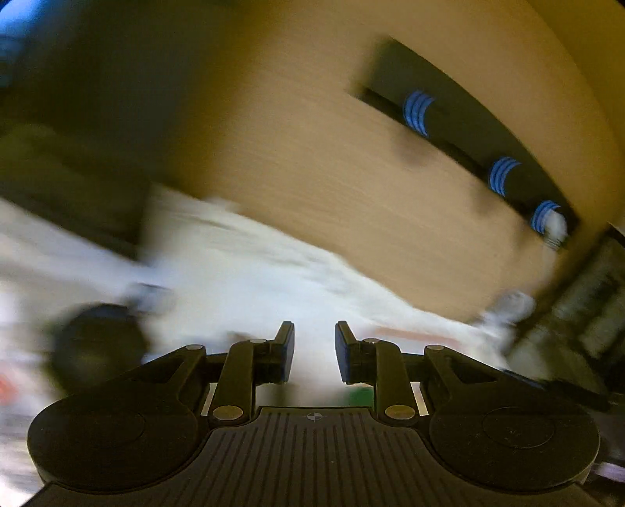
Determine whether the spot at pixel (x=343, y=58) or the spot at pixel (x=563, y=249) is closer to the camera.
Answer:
the spot at pixel (x=343, y=58)
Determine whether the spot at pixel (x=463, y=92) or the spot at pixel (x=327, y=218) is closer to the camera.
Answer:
the spot at pixel (x=463, y=92)
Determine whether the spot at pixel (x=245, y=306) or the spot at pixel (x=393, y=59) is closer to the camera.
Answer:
the spot at pixel (x=393, y=59)
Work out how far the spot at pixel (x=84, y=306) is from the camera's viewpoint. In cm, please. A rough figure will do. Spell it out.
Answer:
twenty-five centimetres
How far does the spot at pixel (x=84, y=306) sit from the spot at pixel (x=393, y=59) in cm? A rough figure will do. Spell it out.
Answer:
forty-three centimetres
